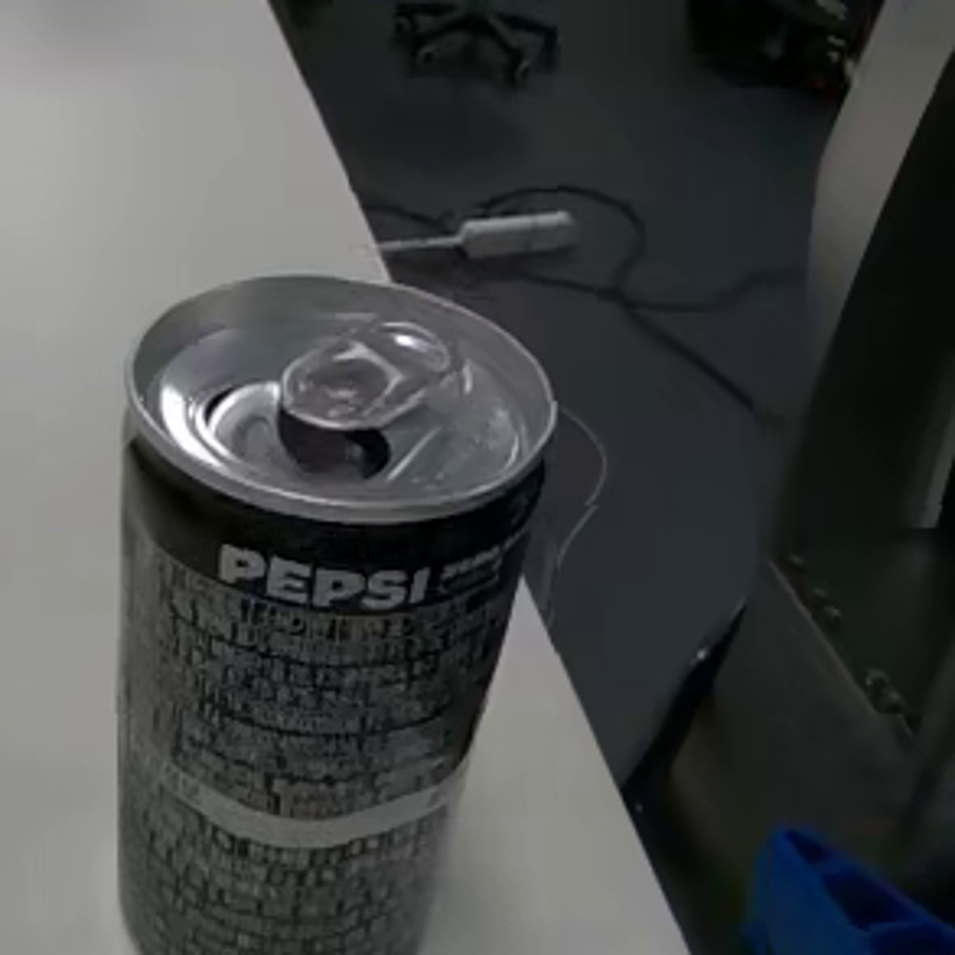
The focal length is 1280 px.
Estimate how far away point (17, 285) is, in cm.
38.0
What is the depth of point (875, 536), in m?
0.394
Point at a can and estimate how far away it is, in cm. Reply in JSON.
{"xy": [334, 653], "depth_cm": 14.8}
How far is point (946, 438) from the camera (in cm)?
37.6
